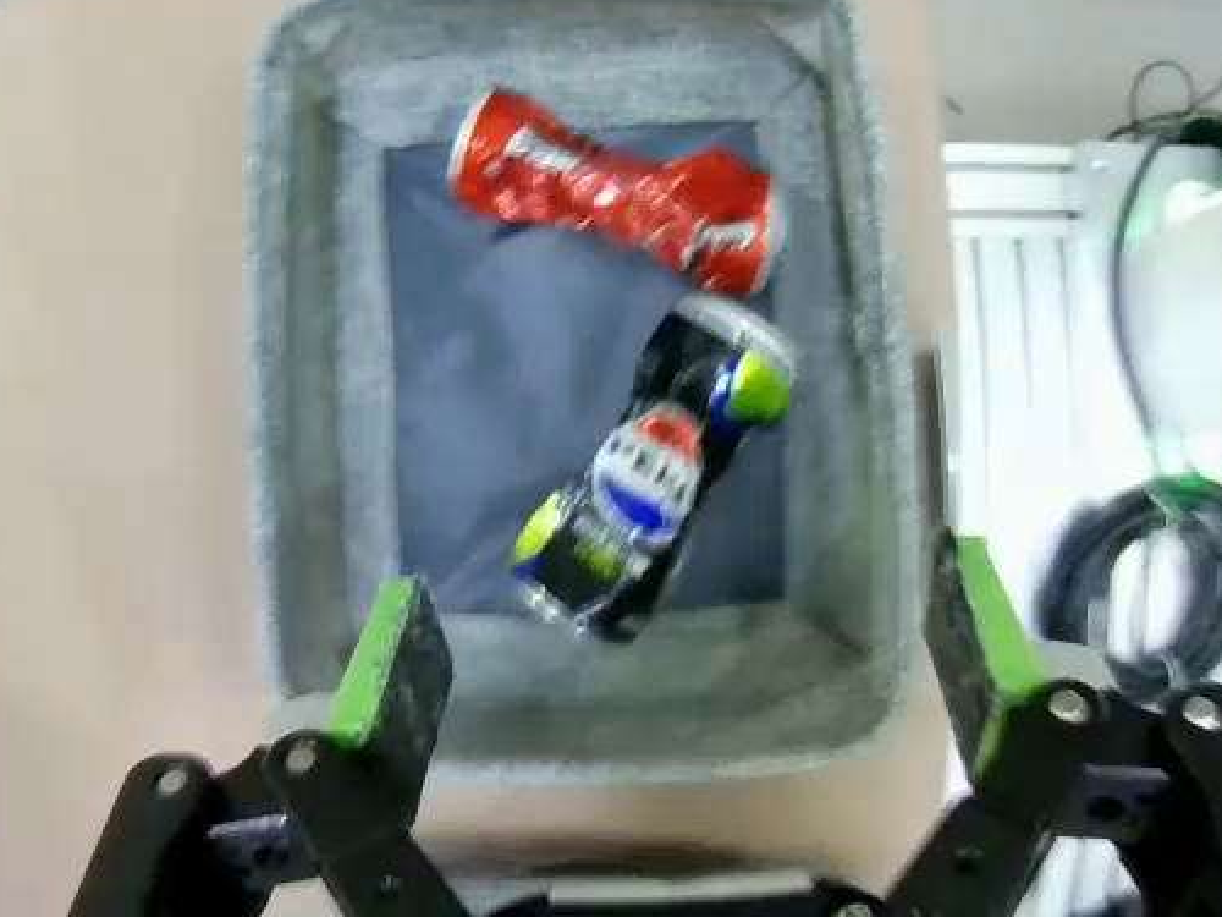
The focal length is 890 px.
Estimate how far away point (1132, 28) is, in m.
1.115
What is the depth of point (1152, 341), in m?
0.420
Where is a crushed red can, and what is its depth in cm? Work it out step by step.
Location: (702, 209)
Endpoints: (457, 133), (779, 240)
Span in the image = sqrt((779 - 457)^2 + (240 - 133)^2) = 339 px
True span: about 12.8 cm
Distance from the camera = focal length * true span / span in the image = 890 * 12.8 / 339 = 33.6 cm
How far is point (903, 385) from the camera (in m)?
0.270
